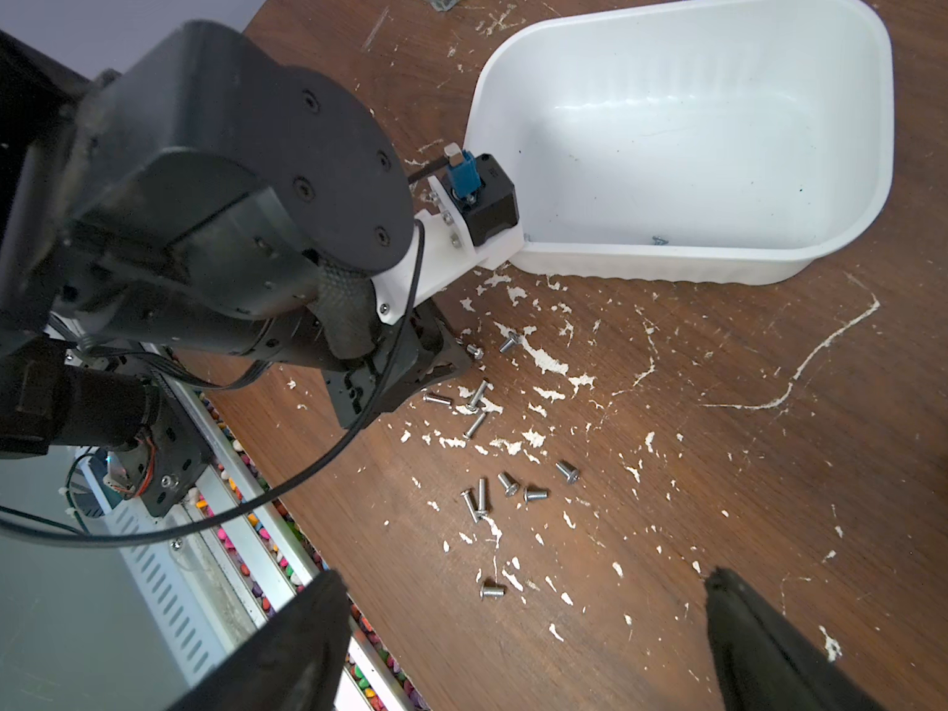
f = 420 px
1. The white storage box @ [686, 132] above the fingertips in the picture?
Yes
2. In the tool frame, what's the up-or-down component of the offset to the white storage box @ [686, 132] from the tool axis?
Up 4 inches
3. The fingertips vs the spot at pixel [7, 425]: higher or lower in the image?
Lower
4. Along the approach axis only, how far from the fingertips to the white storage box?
11 inches
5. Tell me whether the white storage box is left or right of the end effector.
Right
